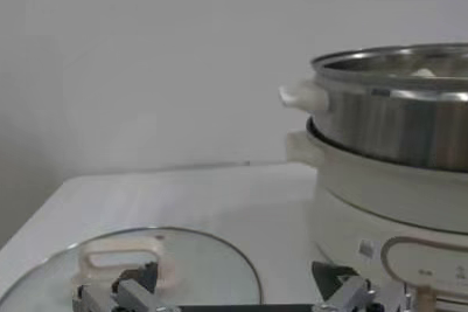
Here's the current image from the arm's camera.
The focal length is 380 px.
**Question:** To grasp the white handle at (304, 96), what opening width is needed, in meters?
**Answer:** I'd say 0.05m.

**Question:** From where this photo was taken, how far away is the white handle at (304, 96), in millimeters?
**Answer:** Somewhere near 386mm.

